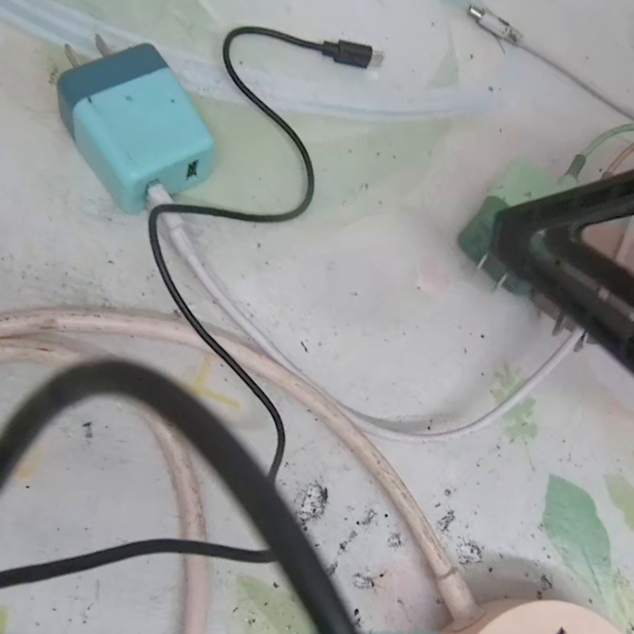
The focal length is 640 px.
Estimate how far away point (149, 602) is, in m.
0.219
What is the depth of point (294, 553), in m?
0.072
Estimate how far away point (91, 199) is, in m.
0.247
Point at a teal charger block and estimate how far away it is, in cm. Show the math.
Position in the image: (144, 140)
Endpoints: (83, 156), (186, 94)
Apparent span = sqrt((186 - 83)^2 + (156 - 94)^2) = 120 px
Real span: about 4.4 cm
Distance = focal length * real span / apparent span = 640 * 4.4 / 120 = 23.5 cm
